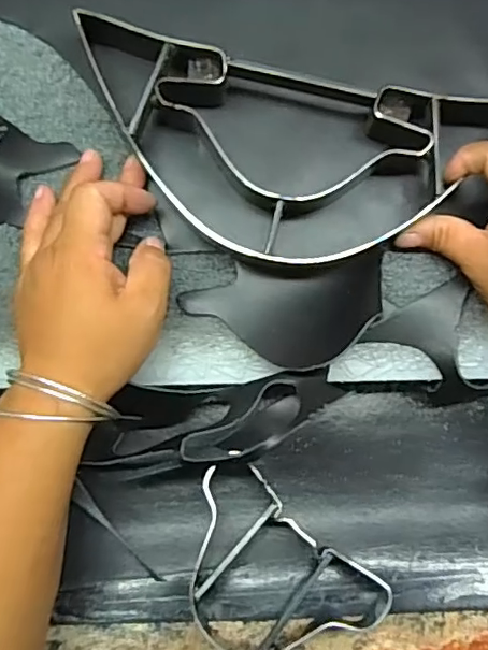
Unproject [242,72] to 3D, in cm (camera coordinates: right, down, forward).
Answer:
(0.0, -15.2, 36.5)

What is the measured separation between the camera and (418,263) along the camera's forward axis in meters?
0.38

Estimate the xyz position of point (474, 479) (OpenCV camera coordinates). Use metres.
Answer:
(0.158, 0.106, 0.403)

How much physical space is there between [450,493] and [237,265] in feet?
0.69

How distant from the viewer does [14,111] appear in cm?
39.2

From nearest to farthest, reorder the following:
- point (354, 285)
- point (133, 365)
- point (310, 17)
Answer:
point (133, 365), point (354, 285), point (310, 17)

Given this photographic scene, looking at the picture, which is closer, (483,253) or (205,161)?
(483,253)

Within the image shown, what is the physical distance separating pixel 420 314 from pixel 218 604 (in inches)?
8.70

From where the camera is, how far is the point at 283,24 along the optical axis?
0.41m

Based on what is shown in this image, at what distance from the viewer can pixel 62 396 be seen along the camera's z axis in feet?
1.05

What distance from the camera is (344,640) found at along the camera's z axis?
1.248 feet

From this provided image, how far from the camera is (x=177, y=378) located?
37.6cm

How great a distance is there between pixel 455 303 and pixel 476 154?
9.2 cm

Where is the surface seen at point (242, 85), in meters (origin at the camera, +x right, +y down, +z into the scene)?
(0.000, -0.155, 0.393)

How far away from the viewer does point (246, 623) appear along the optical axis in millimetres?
384

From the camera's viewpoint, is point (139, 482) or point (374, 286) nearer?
point (374, 286)

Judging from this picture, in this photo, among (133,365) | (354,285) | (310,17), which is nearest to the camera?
(133,365)

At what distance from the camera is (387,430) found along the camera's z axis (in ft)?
1.34

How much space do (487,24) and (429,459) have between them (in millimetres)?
297

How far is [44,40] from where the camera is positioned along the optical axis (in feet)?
1.30

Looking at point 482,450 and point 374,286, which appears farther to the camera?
point 482,450

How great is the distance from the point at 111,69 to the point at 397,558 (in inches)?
14.21

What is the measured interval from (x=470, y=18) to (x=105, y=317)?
1.022 feet
